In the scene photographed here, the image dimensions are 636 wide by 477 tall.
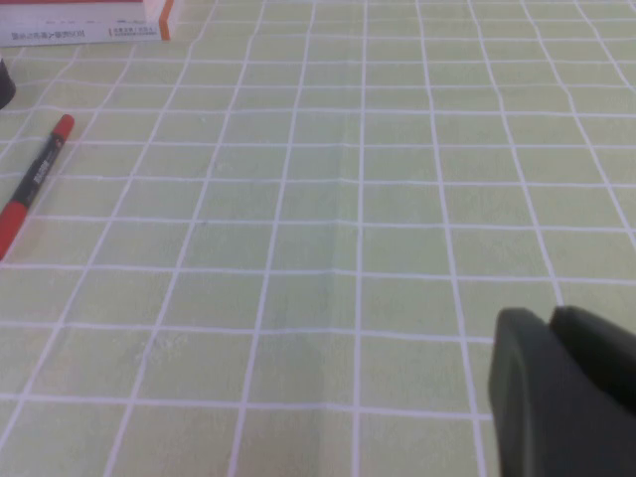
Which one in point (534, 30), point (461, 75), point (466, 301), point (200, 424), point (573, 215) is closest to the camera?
point (200, 424)

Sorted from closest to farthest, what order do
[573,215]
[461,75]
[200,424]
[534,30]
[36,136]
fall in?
[200,424] < [573,215] < [36,136] < [461,75] < [534,30]

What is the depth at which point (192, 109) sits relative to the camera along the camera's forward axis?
1.431 ft

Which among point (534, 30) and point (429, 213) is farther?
point (534, 30)

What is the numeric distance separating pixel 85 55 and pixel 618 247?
0.429 meters

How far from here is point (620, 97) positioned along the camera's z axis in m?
0.427

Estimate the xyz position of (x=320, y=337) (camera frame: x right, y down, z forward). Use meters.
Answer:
(0.005, 0.043, 0.278)

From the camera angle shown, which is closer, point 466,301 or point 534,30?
point 466,301

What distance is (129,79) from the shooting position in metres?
0.474

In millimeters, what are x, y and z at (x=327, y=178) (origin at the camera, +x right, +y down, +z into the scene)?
(11, -41, 369)

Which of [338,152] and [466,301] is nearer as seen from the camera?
[466,301]

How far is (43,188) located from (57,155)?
3.2 cm

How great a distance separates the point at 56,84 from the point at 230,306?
28.3 cm

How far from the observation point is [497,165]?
0.373m

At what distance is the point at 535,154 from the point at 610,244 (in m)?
0.086

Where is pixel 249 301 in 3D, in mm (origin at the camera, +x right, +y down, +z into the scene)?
(-30, 28, 296)

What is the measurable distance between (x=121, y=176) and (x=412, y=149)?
18.6 cm

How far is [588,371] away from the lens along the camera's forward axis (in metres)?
0.091

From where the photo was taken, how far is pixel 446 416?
0.806 ft

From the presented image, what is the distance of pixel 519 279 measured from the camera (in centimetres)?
30.1

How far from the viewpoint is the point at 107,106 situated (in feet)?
1.455

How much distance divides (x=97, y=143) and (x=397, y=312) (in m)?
0.242

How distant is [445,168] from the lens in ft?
1.219
